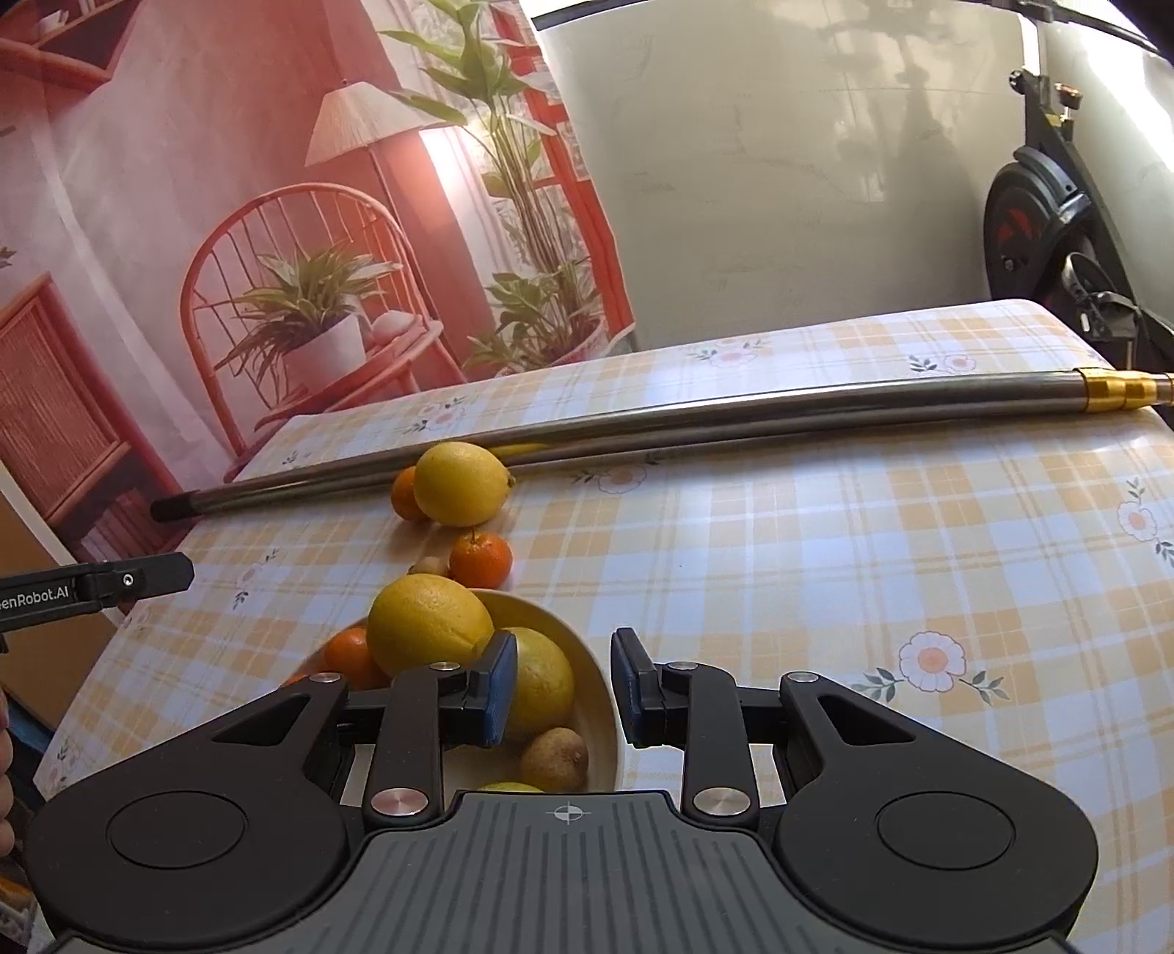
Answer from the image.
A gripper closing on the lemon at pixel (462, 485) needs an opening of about 0.061 metres.
